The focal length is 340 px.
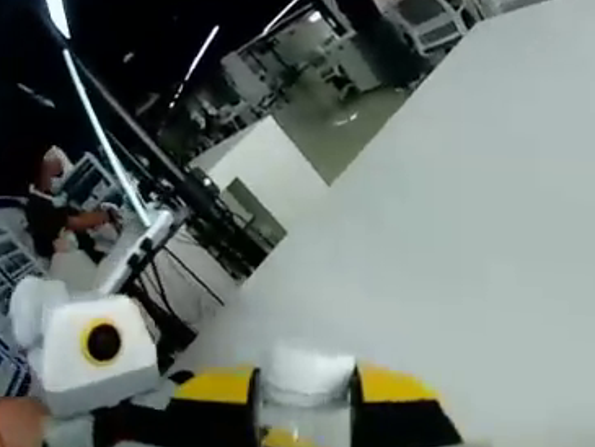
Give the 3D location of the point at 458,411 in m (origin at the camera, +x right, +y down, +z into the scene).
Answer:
(0.092, 0.109, 0.160)

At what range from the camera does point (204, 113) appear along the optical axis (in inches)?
203.81

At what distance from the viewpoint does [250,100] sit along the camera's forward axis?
17.030 feet

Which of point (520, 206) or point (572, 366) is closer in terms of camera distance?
point (572, 366)

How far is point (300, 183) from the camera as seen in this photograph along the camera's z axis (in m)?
1.981

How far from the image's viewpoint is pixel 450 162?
1.167 ft

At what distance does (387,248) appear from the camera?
324 millimetres

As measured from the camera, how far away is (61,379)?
13.4 cm

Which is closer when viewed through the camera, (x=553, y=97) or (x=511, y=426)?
(x=511, y=426)

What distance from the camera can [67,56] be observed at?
30.9 centimetres

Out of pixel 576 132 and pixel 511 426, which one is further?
pixel 576 132

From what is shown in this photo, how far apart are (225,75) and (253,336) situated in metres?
5.358

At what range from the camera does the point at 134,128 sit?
18.94 inches

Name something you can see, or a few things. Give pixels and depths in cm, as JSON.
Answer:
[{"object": "cap", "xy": [313, 369], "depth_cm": 10.7}]

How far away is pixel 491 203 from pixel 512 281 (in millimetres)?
93

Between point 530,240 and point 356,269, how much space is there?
0.171 meters

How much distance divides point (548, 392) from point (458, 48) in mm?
760

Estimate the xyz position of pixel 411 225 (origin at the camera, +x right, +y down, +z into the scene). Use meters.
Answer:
(0.112, 0.003, 0.324)
